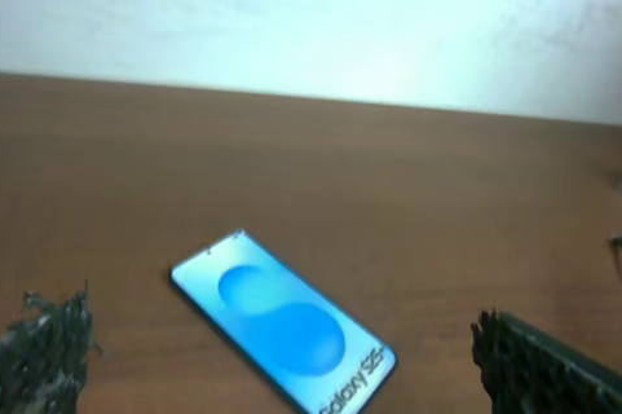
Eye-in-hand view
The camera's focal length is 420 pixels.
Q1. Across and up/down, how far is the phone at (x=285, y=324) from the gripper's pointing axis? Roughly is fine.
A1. Left: 4 millimetres, down: 141 millimetres.

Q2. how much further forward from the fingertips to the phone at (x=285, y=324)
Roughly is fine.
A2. Around 143 millimetres.

